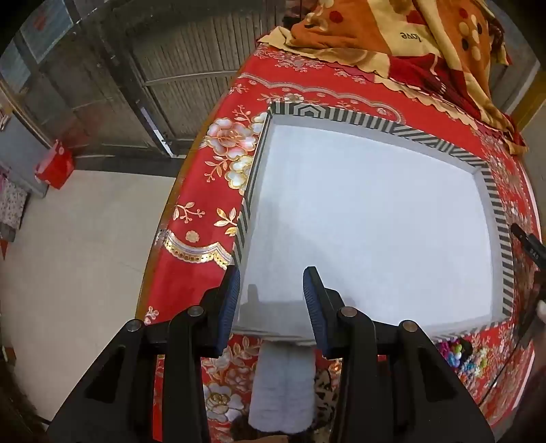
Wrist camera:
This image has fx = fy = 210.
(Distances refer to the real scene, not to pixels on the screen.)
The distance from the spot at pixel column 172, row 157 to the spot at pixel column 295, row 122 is 1255 mm.
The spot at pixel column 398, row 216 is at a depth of 190 mm.
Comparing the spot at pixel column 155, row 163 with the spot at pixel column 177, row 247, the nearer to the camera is the spot at pixel column 177, row 247.
